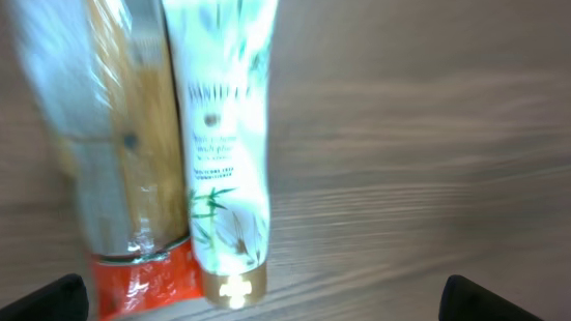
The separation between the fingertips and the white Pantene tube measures 6.4 inches.
